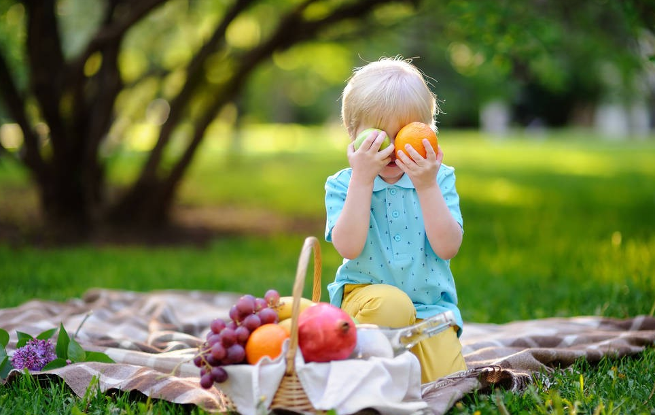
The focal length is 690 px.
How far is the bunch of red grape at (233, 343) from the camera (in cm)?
225.0
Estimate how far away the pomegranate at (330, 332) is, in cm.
220.5
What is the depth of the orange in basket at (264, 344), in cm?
222.7
